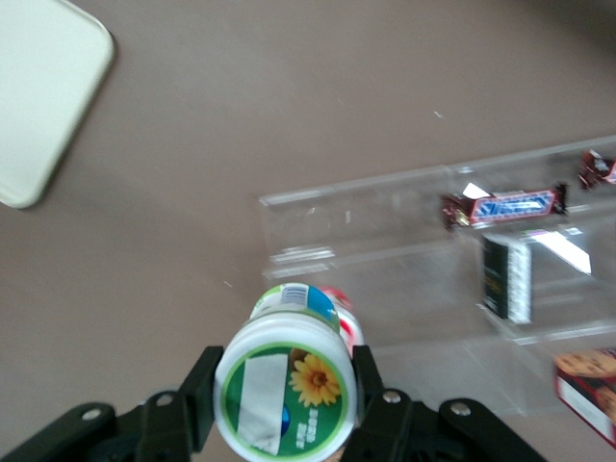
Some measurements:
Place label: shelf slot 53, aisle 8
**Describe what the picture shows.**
A black gripper is around a white container with a green floral lid, beside a clear divided tray holding wrapped candy and a small dark box, with a pale rounded object at the upper left.

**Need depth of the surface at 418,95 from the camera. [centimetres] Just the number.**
46.2

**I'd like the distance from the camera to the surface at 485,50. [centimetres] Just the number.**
45.4

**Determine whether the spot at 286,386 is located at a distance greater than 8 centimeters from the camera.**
yes

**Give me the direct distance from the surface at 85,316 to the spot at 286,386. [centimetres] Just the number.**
48.6

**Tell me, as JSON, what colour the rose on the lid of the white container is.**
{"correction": "The flower on the lid looks like a daisy or sunflower, not a rose.", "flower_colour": "yellow"}

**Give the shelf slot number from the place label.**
The shelf slot number is 53.

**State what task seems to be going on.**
Gripping a white container, probably to sort it

